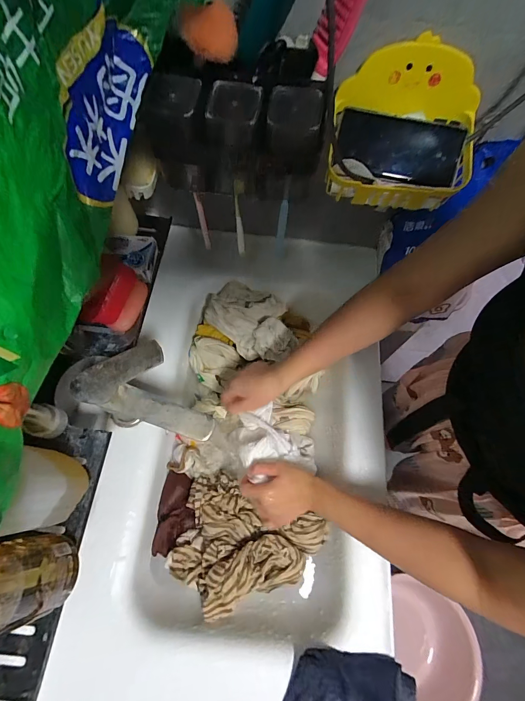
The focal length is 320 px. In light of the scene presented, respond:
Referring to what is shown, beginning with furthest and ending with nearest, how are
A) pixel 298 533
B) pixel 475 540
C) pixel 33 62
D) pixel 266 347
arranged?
pixel 266 347 → pixel 298 533 → pixel 475 540 → pixel 33 62

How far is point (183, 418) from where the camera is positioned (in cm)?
41.5

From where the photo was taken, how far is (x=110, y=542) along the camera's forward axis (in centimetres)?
58.5

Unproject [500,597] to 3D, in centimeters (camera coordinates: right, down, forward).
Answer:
(22.2, 23.0, 30.0)

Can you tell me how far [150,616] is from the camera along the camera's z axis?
45.6cm

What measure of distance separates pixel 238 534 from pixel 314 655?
0.18m

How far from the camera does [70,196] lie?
21.6 centimetres

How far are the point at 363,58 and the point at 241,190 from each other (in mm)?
214

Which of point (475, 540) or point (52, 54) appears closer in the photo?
point (52, 54)

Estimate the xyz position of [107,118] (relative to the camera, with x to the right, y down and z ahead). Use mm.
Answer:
(-125, -186, 259)

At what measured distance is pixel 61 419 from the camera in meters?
0.38

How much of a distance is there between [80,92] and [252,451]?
18.32 inches

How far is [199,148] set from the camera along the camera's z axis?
15.44 inches

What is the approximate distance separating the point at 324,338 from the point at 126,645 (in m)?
0.54

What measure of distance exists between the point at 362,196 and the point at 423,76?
0.15 metres

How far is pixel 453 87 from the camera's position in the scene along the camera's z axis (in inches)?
16.50

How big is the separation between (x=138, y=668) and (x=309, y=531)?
307 mm

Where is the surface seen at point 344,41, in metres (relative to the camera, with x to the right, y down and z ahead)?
(0.096, -0.359, 0.375)

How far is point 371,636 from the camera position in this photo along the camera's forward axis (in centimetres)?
43.9

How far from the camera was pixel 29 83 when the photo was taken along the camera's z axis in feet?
0.58

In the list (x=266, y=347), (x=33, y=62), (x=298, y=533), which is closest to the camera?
(x=33, y=62)

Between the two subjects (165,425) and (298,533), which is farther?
(298,533)

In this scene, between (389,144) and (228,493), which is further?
(228,493)
